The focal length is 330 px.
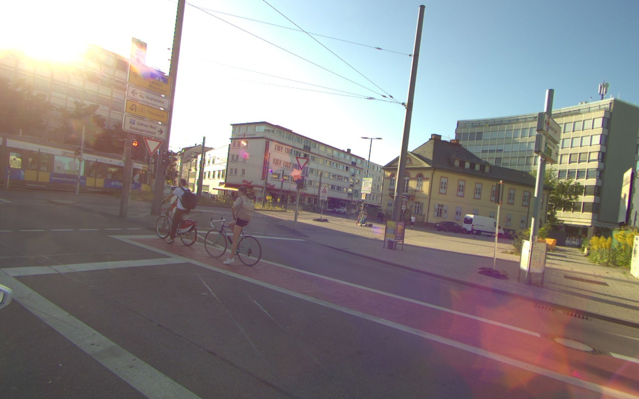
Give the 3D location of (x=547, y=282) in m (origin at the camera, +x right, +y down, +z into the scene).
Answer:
(7.41, 2.32, 10.75)

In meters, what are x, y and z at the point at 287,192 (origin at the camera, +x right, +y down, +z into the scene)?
(-7.24, -3.25, 70.74)

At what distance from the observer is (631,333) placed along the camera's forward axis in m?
6.38

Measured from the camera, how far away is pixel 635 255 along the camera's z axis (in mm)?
15007

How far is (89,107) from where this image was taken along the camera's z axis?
140 ft

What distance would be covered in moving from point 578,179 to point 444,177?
36.1m

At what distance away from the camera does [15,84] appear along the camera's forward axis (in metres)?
41.3

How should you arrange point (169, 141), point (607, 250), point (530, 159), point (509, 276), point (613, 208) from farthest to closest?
point (530, 159) > point (613, 208) > point (607, 250) > point (169, 141) > point (509, 276)

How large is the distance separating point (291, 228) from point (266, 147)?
47191mm

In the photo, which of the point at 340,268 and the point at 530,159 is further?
the point at 530,159

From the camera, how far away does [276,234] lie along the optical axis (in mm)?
15689

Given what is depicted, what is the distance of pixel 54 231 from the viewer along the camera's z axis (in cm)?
853

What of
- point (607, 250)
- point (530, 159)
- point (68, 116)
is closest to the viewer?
point (607, 250)

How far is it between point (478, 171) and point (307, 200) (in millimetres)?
37734

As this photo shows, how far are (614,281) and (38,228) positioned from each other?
1910 centimetres

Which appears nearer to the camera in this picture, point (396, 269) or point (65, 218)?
point (396, 269)

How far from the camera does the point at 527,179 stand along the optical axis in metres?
58.5

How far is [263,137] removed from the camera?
6526 cm

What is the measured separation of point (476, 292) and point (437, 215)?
1779 inches

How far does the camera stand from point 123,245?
26.0 ft

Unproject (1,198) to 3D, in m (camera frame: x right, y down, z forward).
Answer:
(-14.37, -0.43, 14.76)

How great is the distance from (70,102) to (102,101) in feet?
13.2

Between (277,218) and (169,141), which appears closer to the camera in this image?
(169,141)
